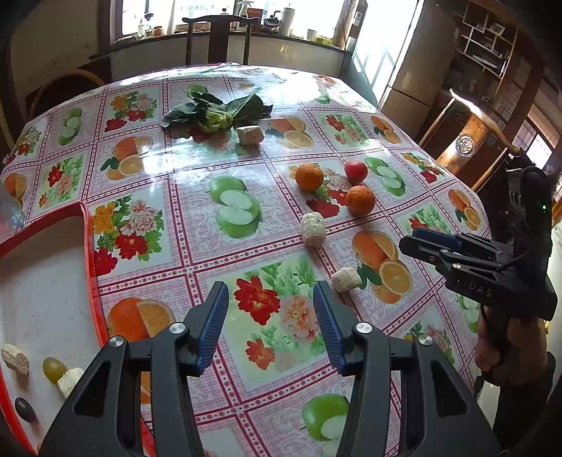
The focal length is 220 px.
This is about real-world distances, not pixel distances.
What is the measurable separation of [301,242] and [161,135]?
0.254 meters

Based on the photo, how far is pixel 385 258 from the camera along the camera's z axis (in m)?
0.219

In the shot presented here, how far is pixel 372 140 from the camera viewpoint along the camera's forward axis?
371mm

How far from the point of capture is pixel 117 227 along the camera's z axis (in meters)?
0.185

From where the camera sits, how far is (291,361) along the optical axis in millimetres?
147

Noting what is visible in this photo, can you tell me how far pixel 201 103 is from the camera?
0.283m

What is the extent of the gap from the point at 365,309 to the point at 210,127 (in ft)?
0.981

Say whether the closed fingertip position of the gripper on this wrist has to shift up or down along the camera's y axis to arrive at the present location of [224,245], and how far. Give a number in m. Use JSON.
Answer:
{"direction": "up", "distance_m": 0.021}

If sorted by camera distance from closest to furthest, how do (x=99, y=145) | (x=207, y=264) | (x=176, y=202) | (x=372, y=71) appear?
(x=207, y=264), (x=176, y=202), (x=99, y=145), (x=372, y=71)

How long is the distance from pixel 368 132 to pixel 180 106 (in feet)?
1.186

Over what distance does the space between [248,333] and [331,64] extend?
1912mm

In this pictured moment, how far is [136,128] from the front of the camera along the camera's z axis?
266mm

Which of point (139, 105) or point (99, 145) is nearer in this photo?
point (99, 145)

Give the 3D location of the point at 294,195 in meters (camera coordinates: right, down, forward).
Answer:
(0.028, -0.041, 0.250)

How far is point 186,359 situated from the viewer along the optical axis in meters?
0.064

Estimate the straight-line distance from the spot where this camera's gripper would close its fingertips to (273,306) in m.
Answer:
0.051

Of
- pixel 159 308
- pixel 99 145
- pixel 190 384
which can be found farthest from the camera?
pixel 99 145

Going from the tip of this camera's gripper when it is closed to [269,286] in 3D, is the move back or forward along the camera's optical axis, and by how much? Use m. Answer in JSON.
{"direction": "forward", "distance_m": 0.052}

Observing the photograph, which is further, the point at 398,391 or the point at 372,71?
the point at 372,71

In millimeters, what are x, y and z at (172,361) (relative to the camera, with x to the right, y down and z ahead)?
(-33, 44, 57)

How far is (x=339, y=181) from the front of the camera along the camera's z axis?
28.2cm

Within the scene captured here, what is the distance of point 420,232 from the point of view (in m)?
0.195

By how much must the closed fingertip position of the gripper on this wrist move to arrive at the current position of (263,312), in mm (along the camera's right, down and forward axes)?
(-5, 32, 38)

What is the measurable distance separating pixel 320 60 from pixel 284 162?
64.44 inches

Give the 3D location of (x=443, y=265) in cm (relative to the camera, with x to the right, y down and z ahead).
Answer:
(13.9, 2.8, 13.1)

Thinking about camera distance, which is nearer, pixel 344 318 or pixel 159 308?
pixel 344 318

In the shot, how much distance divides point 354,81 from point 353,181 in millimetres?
1594
